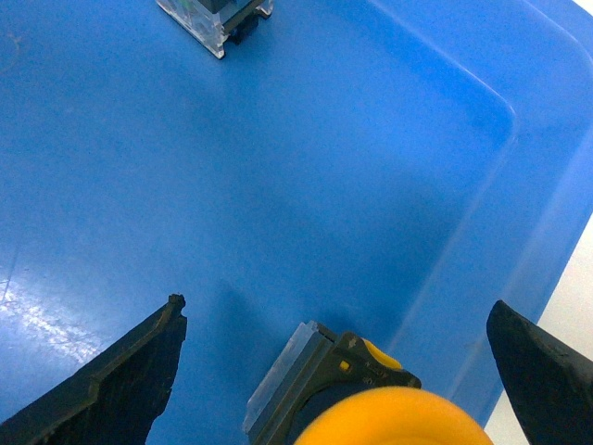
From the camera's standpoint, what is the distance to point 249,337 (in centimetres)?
12.6

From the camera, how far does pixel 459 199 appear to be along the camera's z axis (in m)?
0.146

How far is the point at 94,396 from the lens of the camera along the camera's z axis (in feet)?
0.214

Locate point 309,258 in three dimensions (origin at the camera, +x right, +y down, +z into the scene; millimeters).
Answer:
(2, 9, 133)

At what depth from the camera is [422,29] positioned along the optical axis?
0.496 feet

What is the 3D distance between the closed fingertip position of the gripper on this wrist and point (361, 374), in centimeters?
1.6

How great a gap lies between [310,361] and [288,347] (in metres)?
0.028

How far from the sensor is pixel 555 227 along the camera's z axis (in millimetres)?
117

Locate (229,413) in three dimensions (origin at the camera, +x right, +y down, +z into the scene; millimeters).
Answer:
(-24, 59, 121)

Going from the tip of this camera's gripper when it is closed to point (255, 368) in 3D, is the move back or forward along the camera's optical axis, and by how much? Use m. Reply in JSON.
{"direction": "forward", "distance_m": 0.023}

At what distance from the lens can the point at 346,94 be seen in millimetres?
146

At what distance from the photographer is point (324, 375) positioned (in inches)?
3.75

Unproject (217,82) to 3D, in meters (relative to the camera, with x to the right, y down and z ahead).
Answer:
(-0.032, -0.056, 0.138)

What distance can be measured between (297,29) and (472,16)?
6.6cm

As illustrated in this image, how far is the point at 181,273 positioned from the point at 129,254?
0.018m

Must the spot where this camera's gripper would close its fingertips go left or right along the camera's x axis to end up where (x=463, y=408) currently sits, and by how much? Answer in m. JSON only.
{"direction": "right", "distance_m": 0.036}

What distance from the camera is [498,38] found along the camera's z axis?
140mm

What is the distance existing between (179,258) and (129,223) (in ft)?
0.067

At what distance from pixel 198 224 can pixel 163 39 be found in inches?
2.82

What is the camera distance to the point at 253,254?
0.427 feet

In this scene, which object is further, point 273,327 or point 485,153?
point 485,153

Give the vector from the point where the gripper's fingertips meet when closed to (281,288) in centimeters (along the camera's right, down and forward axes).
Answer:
(-1.7, -0.3, 2.9)

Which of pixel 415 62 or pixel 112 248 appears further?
pixel 415 62

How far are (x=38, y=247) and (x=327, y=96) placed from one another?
113mm
